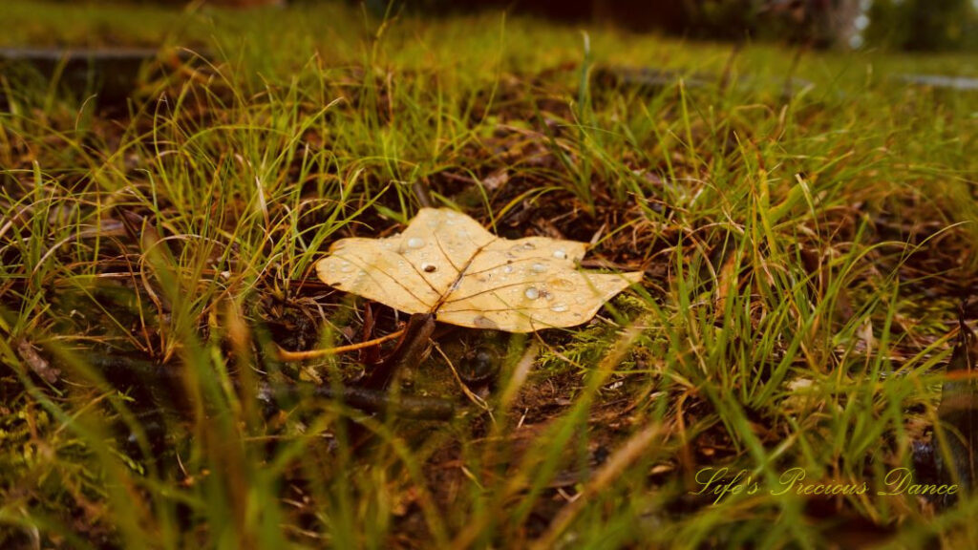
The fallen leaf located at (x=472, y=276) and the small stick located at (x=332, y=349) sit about 6 centimetres from each other.
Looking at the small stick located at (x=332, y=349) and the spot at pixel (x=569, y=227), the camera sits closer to the small stick located at (x=332, y=349).
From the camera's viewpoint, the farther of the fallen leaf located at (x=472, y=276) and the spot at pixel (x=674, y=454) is the fallen leaf located at (x=472, y=276).
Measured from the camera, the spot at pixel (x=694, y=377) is 24 centimetres away.
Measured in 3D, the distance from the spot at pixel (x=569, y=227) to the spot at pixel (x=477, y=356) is 11 centimetres.
